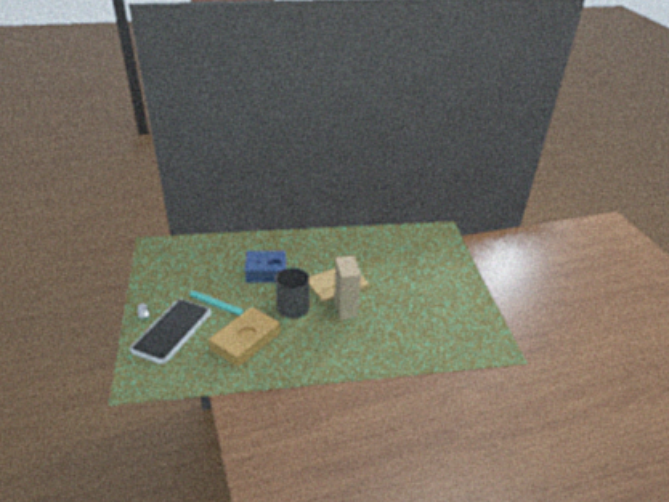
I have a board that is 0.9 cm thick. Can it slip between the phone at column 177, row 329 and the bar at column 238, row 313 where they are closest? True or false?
true
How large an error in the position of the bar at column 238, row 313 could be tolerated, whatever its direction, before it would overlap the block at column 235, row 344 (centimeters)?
2.0 cm
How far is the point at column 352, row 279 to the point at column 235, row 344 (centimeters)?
22.6 cm
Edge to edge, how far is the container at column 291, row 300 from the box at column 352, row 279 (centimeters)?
4.8 cm
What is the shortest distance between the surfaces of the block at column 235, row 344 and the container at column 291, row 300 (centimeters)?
3.5 cm
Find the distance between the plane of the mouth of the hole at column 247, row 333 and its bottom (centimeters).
0.7 cm
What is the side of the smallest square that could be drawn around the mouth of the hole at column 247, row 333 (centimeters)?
3.2 cm
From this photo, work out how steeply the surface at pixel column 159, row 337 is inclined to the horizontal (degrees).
0°
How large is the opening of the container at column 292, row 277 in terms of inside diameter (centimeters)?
5.9 cm
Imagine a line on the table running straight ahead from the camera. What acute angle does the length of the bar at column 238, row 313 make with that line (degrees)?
64°
